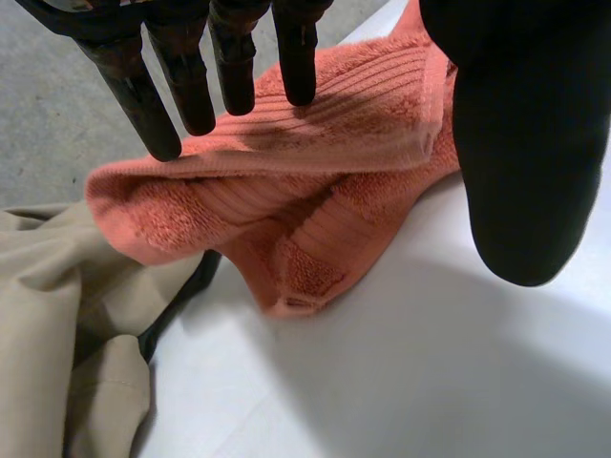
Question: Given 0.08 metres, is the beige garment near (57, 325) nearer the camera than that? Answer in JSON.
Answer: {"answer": false}

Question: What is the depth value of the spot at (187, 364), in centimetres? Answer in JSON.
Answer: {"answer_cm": 20.7}

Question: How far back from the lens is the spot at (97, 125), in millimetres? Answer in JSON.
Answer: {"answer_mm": 569}

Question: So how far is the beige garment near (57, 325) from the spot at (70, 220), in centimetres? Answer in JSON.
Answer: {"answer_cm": 12.1}

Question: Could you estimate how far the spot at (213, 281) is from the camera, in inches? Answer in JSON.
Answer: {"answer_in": 10.1}

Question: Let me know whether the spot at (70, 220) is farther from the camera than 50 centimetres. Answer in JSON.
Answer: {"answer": false}

